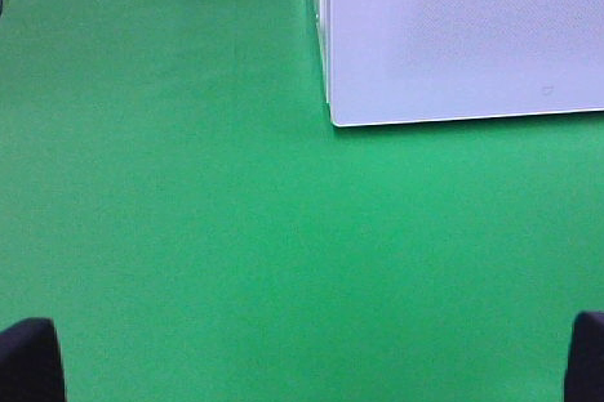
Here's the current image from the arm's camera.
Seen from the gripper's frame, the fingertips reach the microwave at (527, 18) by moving 16 centimeters right, 3 centimeters up and 37 centimeters forward.
